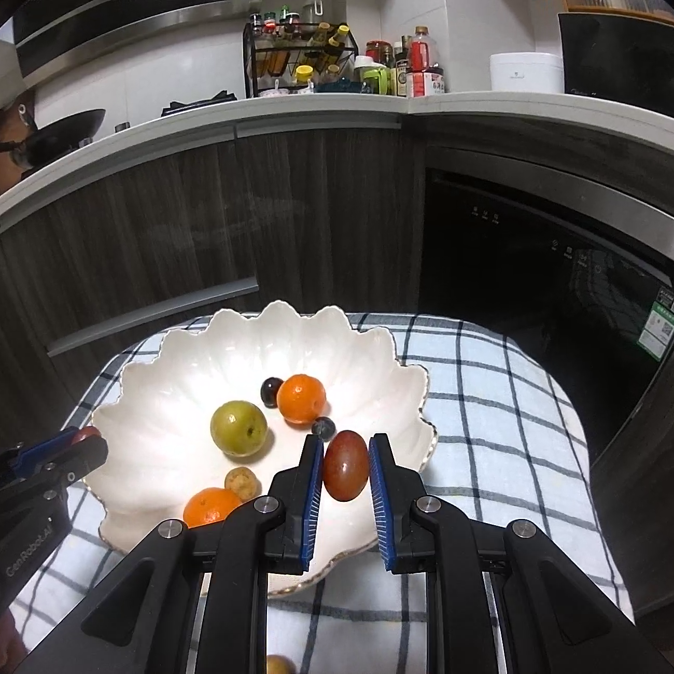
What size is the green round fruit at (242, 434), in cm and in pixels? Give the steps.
Physical size ≈ 4.7 cm
Edge pixels: (226, 402), (252, 454)
Size in pixels = √((252 - 226)² + (454 - 402)²) = 58 px
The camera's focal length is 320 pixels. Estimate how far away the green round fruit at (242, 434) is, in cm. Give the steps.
Depth = focal length · physical size / size in pixels = 320 · 4.7 / 58 = 25.9 cm
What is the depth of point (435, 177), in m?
0.600
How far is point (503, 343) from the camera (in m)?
0.372
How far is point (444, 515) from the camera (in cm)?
6.9
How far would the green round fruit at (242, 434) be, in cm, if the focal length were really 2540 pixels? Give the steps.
Depth = focal length · physical size / size in pixels = 2540 · 4.7 / 58 = 205.8 cm
